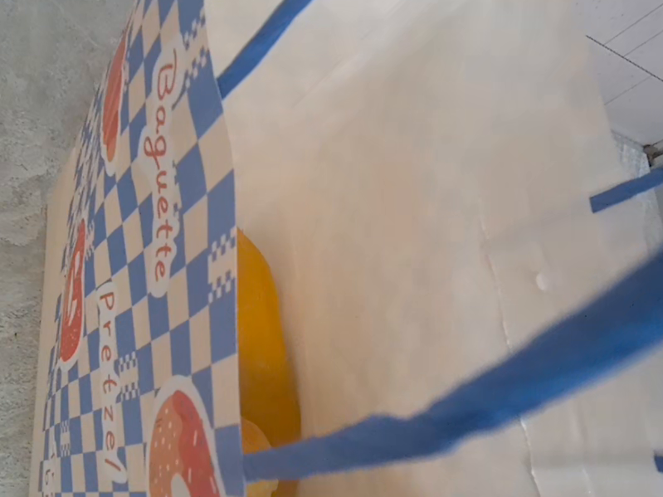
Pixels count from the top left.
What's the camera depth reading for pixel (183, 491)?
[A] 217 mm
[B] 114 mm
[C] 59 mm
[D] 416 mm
[B] 114 mm
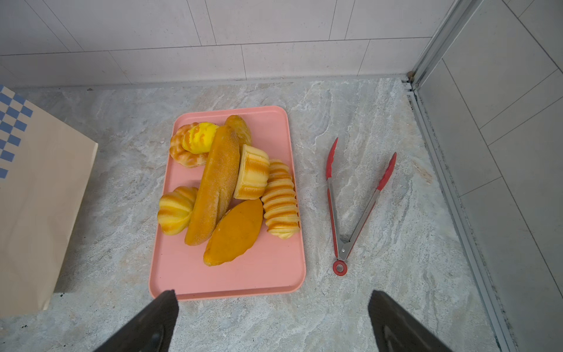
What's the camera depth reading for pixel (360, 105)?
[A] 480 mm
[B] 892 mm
[A] 480 mm
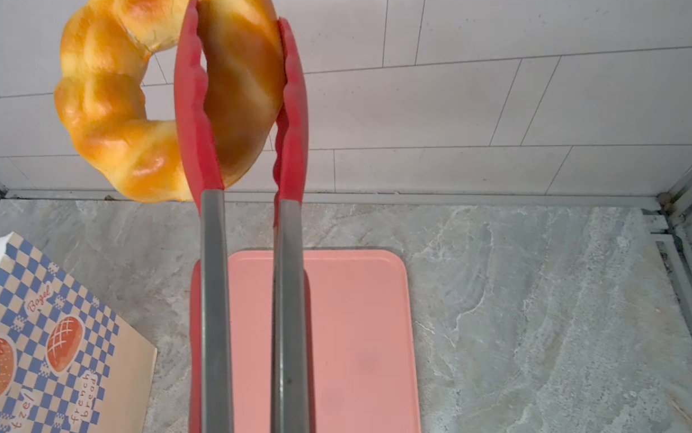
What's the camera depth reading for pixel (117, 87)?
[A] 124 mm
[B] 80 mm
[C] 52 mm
[A] 124 mm
